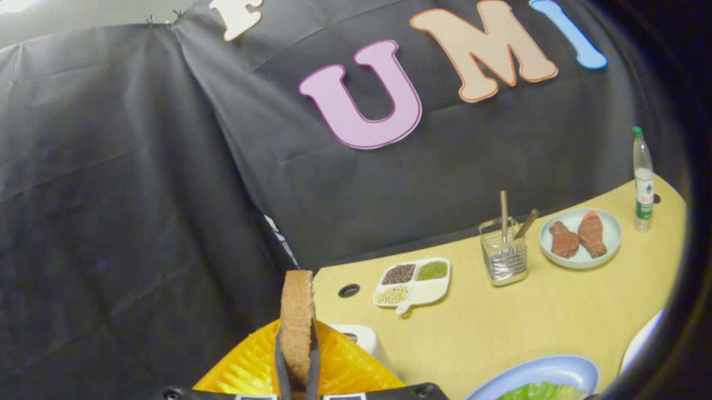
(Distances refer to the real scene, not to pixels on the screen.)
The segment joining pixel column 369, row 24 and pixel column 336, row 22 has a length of 10.7 cm.
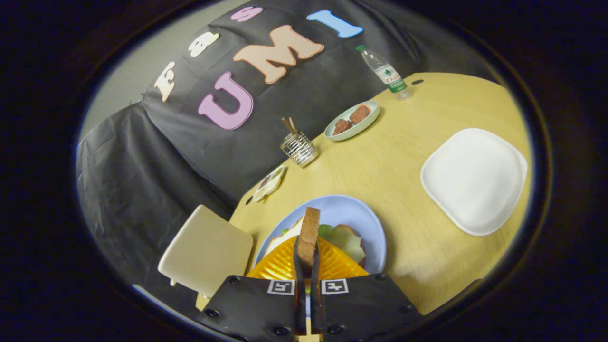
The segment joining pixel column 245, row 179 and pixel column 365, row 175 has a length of 81.1 cm.
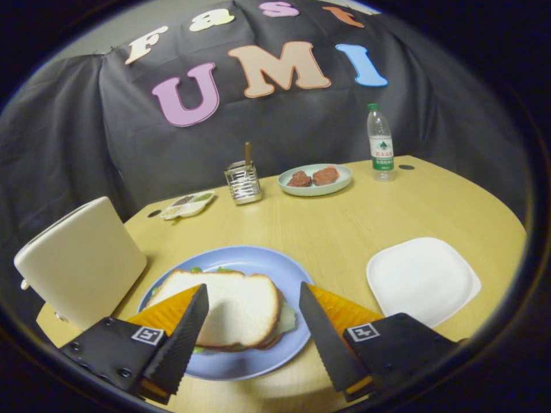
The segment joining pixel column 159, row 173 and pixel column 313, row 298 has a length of 91.6 cm.
